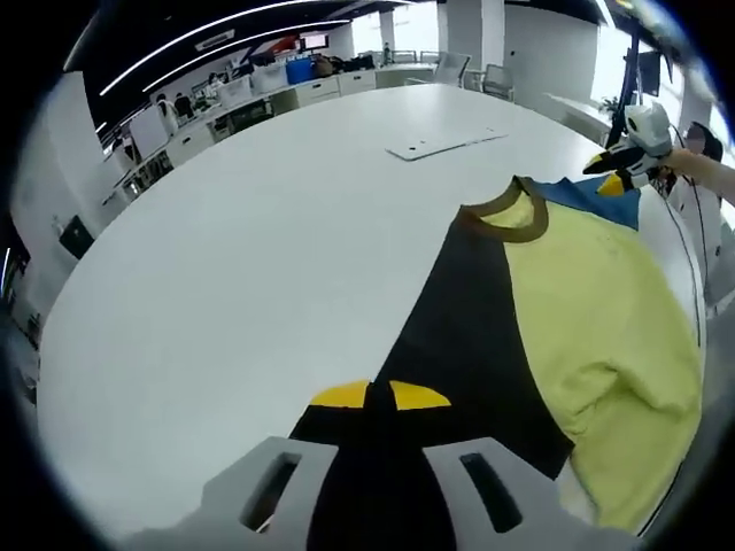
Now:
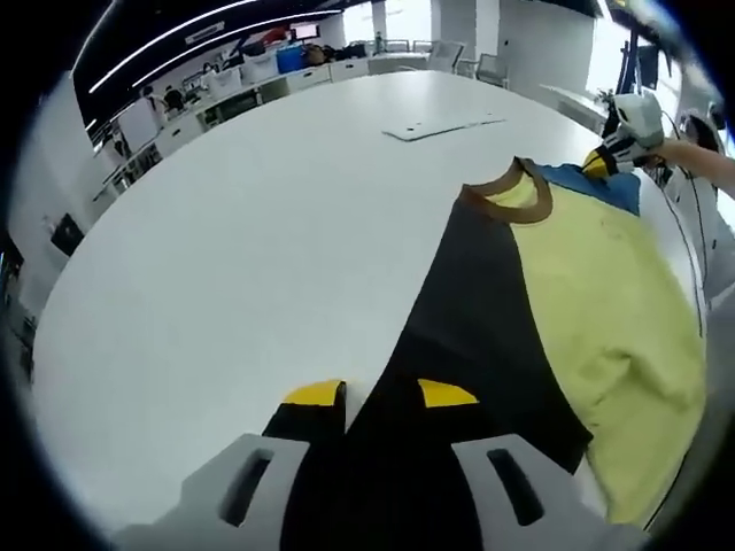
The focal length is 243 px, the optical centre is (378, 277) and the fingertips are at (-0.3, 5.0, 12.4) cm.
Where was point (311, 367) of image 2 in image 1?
[310, 374]
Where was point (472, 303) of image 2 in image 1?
[461, 318]
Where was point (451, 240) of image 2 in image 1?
[446, 260]
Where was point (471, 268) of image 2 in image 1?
[462, 285]
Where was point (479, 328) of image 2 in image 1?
[466, 341]
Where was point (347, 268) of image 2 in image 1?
[349, 284]
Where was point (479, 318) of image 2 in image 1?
[467, 332]
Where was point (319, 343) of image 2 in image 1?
[319, 352]
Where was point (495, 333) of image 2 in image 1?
[481, 345]
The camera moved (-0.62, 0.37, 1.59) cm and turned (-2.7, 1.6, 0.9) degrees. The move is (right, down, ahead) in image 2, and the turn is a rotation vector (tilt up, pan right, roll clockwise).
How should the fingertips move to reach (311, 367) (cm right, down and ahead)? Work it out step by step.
Same point in image 1: (310, 374)
Lens distortion: small
Corrected for the turn = (310, 374) rotated by (2.7, -1.6, -0.9) degrees = (305, 363)
Parallax in x = 305 - 311 = -6 px, too small to triangulate
Depth by eye: about 13.1 cm
Right of the camera: about -3.9 cm
Down from the camera: about 5.2 cm
From the fingertips = (right, down, depth) - fingertips = (-3.9, 5.2, 13.1) - (-0.3, 5.0, 12.4) = (-3.6, 0.2, 0.7) cm
Would the fingertips close on that exact spot? maybe
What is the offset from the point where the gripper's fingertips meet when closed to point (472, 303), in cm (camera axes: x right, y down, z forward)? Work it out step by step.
Same point in image 1: (461, 318)
Lens distortion: small
Corrected for the turn = (461, 318) rotated by (2.7, -1.6, -0.9) degrees = (454, 305)
Parallax in x = 454 - 472 = -18 px
Pixels from centre = 454 - 378 = 76 px
Depth = (focal length * move right - pixels from centre * move ahead) / parallax = (243 * (-0.62) - 76 * 1.59) / (-18) = (-150.66 - 120.84) / (-18) = -271.5 / (-18) = 15.1 cm
Right of the camera: about 6.2 cm
Down from the camera: about 1.7 cm
From the fingertips = (right, down, depth) - fingertips = (6.2, 1.7, 15.1) - (-0.3, 5.0, 12.4) = (6.5, -3.3, 2.7) cm
Would the fingertips close on that exact spot? no
